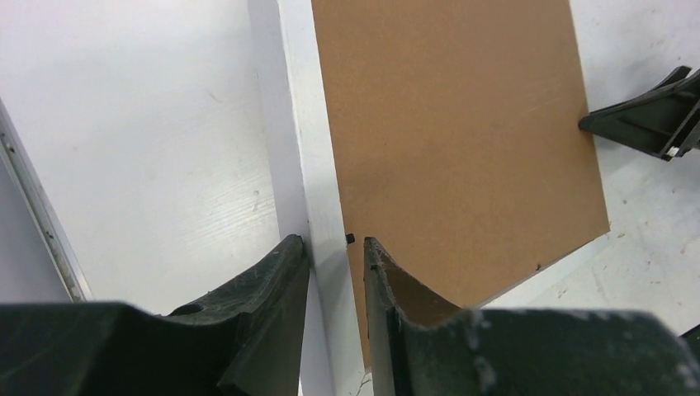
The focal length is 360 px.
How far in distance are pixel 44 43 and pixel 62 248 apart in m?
0.213

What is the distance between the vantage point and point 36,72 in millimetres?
362

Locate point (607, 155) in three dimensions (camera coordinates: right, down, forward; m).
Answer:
(0.341, -0.062, 0.463)

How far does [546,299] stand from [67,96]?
1.941ft

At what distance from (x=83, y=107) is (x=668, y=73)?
0.722 metres

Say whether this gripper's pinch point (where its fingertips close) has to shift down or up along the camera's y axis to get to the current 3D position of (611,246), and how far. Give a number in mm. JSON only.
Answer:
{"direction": "down", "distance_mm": 40}

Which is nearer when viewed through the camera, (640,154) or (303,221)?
(303,221)

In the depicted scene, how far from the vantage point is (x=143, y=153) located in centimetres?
37.6

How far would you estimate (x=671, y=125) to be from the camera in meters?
0.357

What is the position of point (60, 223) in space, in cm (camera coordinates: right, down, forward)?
(-29.4, 2.2, 36.1)

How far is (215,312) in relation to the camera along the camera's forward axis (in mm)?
70

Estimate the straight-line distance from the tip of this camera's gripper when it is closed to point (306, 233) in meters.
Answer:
0.013

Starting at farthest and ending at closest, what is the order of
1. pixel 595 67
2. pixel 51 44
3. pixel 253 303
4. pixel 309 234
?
1. pixel 595 67
2. pixel 51 44
3. pixel 309 234
4. pixel 253 303

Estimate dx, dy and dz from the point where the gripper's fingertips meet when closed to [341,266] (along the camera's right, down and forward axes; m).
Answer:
(0.002, 0.011, 0.003)

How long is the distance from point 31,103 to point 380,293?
0.446 metres

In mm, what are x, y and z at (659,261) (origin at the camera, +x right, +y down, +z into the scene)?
(415, 78, 469)

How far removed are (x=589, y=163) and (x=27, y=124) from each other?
62.5cm

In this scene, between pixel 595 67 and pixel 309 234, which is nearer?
pixel 309 234

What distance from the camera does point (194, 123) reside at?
1.263 feet

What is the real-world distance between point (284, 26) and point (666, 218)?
56.3 centimetres

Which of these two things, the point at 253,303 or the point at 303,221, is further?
the point at 303,221

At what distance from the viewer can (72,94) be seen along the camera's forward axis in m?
0.367

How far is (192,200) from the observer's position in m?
0.382

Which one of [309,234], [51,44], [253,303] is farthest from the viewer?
[51,44]

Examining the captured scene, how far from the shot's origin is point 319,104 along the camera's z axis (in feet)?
0.538

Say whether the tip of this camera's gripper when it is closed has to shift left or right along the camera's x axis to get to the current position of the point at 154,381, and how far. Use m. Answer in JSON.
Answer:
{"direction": "left", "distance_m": 0.016}

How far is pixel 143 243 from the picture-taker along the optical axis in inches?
14.67
